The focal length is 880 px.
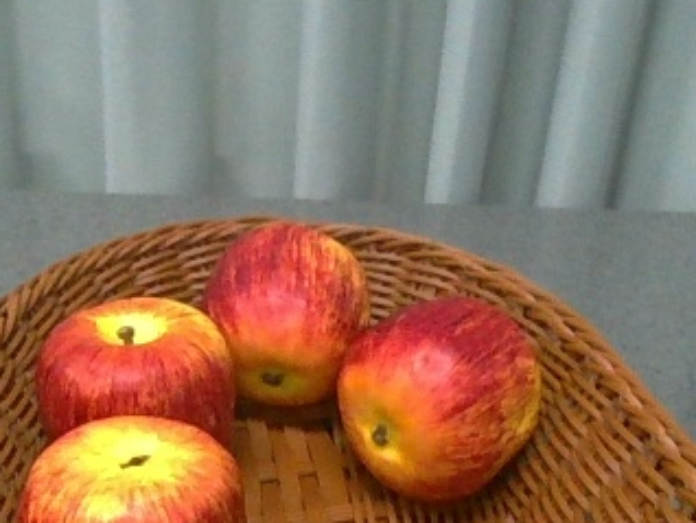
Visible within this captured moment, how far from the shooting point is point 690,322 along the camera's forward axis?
1.692 feet

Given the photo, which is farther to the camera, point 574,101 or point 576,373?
point 574,101

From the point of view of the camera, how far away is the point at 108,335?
0.30m

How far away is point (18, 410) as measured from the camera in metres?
0.31

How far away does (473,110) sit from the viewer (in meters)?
0.66

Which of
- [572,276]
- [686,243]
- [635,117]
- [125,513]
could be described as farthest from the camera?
[635,117]

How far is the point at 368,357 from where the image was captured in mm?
309

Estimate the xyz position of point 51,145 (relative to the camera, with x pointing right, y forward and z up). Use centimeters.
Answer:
(-23.5, 68.3, 9.2)

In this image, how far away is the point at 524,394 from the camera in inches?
12.07

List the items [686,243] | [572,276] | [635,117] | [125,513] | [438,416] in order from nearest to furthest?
[125,513], [438,416], [572,276], [686,243], [635,117]

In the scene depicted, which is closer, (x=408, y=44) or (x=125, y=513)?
(x=125, y=513)

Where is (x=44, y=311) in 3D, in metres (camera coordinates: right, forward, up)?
(-0.125, 0.350, -0.020)

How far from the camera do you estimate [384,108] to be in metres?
0.68

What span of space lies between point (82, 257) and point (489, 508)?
0.666ft

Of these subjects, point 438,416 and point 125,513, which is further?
point 438,416

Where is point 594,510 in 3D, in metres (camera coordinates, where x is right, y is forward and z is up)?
(0.080, 0.289, -0.082)

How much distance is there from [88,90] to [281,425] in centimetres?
38.1

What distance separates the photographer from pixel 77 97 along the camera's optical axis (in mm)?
656

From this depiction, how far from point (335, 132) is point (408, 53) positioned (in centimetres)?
7.7

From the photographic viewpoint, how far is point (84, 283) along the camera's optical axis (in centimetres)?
37.5

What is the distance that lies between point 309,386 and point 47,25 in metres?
0.42

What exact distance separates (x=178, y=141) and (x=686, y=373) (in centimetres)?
38.0

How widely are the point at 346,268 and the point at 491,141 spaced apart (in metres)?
0.36
